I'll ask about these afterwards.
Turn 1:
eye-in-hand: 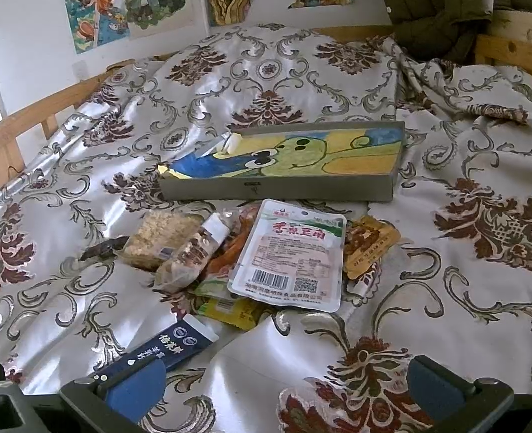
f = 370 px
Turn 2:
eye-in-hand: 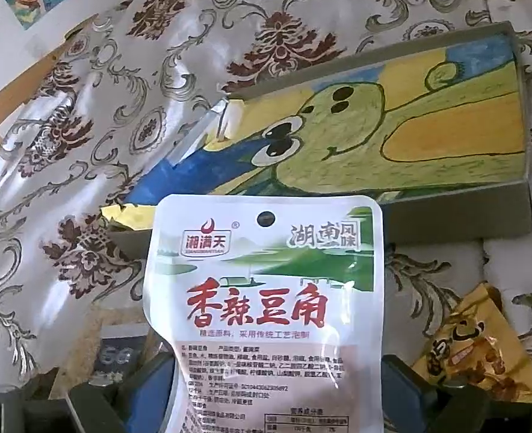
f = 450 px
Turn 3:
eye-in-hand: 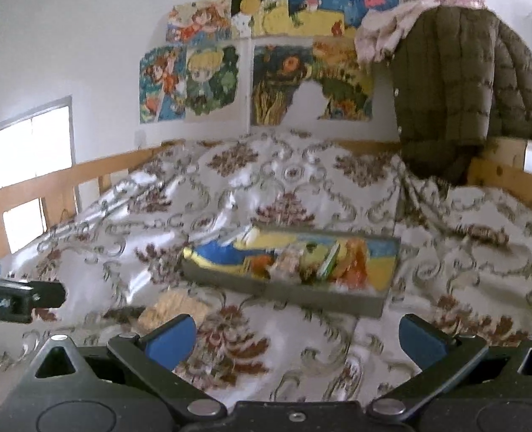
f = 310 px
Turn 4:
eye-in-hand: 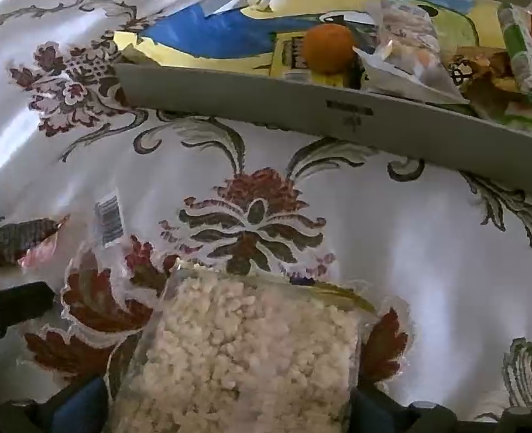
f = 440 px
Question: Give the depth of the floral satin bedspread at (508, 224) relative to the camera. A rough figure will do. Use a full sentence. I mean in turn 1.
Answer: The camera is separated from the floral satin bedspread at (508, 224) by 35 cm.

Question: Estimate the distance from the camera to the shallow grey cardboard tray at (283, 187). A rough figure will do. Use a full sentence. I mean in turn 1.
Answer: The range from the camera to the shallow grey cardboard tray at (283, 187) is 49 cm.

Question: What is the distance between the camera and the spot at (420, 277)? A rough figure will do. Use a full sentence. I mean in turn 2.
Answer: In camera coordinates, the spot at (420, 277) has a depth of 25 cm.

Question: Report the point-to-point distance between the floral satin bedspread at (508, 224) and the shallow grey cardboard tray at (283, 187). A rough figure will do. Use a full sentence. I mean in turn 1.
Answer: distance from the floral satin bedspread at (508, 224) to the shallow grey cardboard tray at (283, 187) is roughly 28 cm

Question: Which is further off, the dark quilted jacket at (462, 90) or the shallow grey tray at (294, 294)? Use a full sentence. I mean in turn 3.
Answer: Between the dark quilted jacket at (462, 90) and the shallow grey tray at (294, 294), the one lying at greater depth is the dark quilted jacket.

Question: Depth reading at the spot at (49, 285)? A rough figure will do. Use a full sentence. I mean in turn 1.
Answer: Relative to the camera, the spot at (49, 285) sits at a depth of 39 cm.

